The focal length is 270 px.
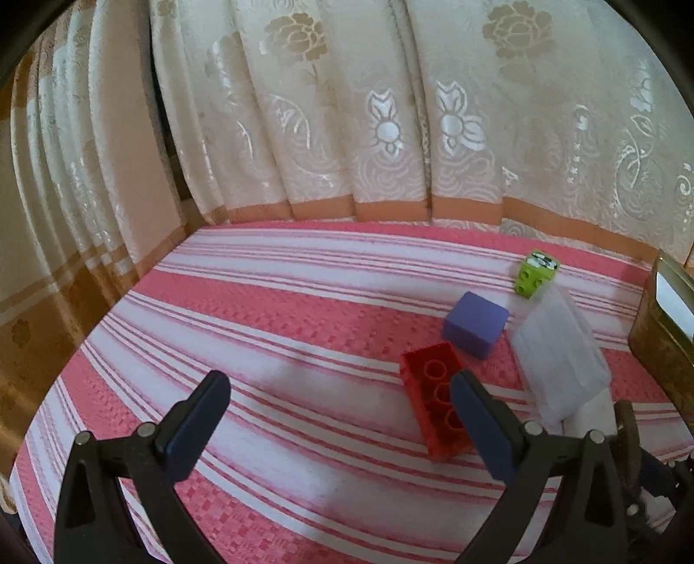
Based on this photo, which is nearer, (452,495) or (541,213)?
(452,495)

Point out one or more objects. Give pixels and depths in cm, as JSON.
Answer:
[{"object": "purple block", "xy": [475, 323], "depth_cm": 16.4}, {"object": "striped cloth", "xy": [260, 330], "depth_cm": 21.3}, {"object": "plastic case", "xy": [558, 352], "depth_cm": 11.2}, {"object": "red brick", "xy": [434, 404], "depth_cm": 12.1}, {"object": "green brick", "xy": [536, 273], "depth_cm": 17.9}]

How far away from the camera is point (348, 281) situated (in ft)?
0.815

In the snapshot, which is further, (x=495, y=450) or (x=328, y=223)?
(x=328, y=223)

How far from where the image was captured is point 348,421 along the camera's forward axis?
145mm

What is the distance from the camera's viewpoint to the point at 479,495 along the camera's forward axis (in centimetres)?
9.5

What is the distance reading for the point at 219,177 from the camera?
14.03 inches

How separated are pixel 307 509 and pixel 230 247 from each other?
0.329 meters

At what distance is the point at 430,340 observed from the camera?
182 mm

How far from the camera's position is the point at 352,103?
229mm

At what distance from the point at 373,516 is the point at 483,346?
12.4cm

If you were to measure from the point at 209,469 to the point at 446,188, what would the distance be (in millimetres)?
340

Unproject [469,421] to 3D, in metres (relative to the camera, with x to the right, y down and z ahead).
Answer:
(0.051, 0.049, 0.086)

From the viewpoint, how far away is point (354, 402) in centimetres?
15.4

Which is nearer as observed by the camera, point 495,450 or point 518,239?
point 495,450

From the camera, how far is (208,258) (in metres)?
0.331

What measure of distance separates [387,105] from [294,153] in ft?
0.445

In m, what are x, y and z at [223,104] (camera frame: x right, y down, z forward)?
(-0.155, -0.257, 0.261)
